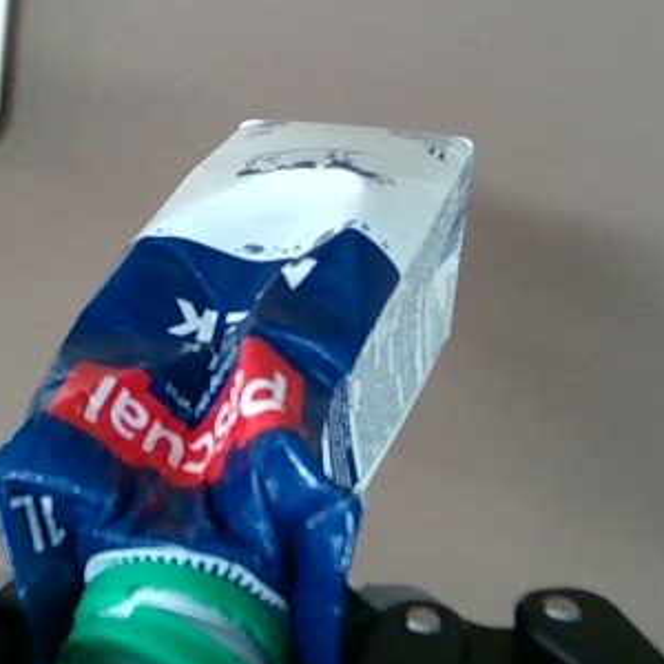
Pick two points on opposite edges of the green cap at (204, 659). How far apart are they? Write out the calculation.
True span ≈ 2.8 cm
Endpoints: (58, 659), (286, 659)
Span in the image = 286 − 58 = 228 px
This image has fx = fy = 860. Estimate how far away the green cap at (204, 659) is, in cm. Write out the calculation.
Distance = focal length × true span ÷ span in the image = 860 × 2.8 ÷ 228 = 10.6 cm
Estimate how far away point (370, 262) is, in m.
0.168
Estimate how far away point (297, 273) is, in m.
0.157
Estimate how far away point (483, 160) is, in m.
0.460
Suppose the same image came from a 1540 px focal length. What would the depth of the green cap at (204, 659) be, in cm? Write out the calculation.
Distance = focal length × true span ÷ span in the image = 1540 × 2.8 ÷ 228 = 18.9 cm
